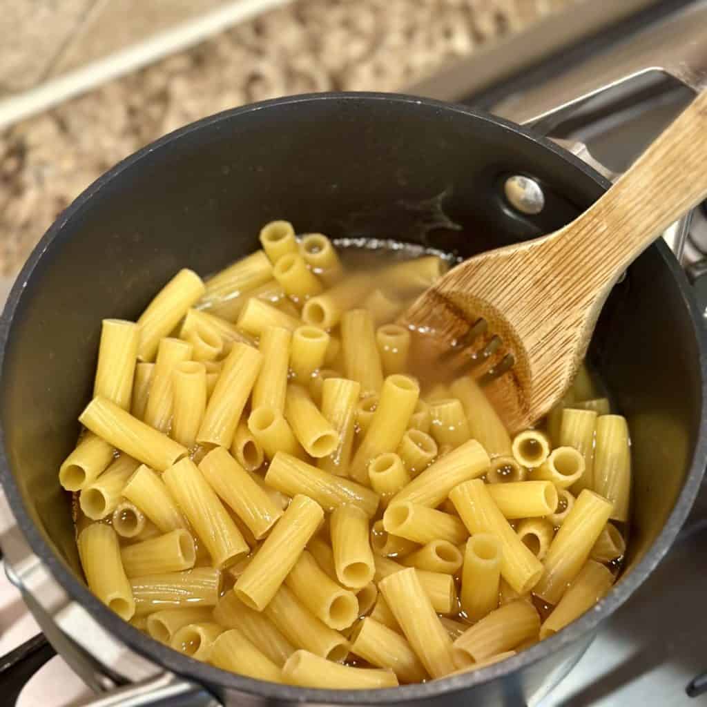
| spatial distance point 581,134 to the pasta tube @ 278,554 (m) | 0.228 |
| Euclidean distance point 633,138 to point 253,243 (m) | 0.164 |
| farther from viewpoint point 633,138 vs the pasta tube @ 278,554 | point 633,138 |
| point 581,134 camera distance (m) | 0.602 |
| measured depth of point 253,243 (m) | 0.595 |
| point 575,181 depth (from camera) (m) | 0.515 |
